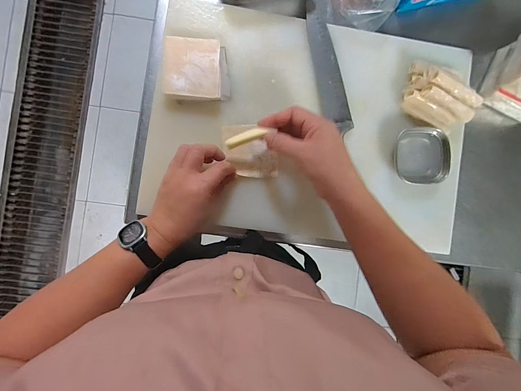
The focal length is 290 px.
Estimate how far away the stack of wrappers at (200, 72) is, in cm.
39.6
